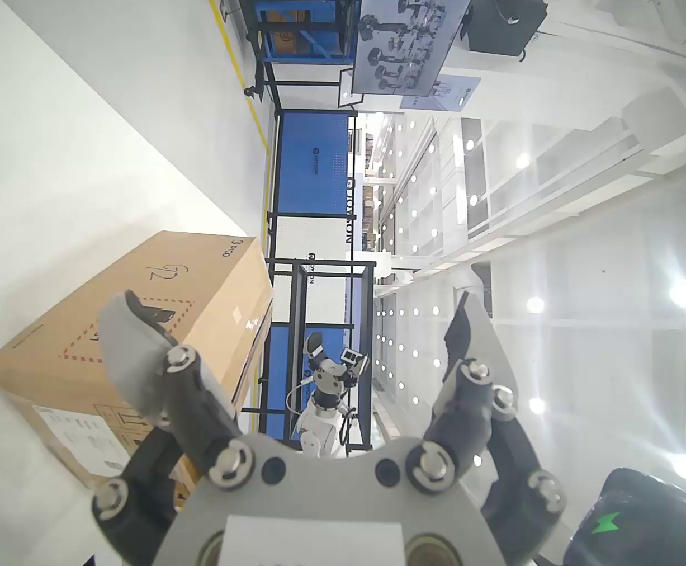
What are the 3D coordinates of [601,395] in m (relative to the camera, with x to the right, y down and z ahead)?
(4.184, 1.806, 4.187)

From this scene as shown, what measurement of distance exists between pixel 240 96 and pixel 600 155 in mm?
5068

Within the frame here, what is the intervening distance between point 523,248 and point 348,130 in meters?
4.248

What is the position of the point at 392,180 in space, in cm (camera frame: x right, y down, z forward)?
(123.9, -254.1, 669.7)

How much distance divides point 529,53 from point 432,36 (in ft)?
5.499

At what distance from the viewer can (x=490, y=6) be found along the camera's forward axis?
7.487ft

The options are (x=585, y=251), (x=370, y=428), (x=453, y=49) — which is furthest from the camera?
(x=585, y=251)

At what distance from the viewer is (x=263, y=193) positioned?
3153 millimetres

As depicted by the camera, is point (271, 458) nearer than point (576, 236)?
Yes

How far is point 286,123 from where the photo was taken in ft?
11.514

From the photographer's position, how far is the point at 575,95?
309.2 cm

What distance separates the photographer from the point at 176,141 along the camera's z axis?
4.834 ft

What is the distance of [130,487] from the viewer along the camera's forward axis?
0.201 feet

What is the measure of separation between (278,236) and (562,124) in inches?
164.50

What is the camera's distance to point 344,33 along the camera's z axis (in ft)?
6.997

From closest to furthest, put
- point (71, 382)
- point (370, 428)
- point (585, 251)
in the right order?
point (71, 382)
point (370, 428)
point (585, 251)

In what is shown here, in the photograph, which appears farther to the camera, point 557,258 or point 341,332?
point 557,258

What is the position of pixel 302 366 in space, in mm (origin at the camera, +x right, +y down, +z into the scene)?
(-217, 451, 1438)

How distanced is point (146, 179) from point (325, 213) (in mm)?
3066

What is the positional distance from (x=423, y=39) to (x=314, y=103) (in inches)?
66.91

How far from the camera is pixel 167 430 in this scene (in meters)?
0.079

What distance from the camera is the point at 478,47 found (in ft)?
8.905

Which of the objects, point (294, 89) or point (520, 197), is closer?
point (294, 89)
